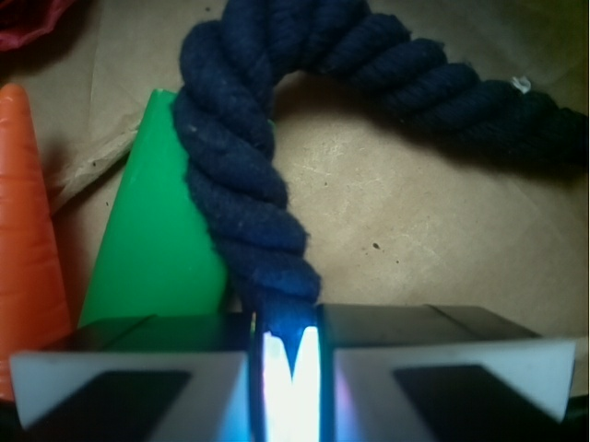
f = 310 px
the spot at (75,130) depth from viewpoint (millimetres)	99
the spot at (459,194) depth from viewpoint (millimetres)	94
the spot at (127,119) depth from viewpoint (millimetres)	98
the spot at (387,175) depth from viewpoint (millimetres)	95
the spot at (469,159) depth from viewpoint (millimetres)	94
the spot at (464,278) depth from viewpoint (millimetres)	92
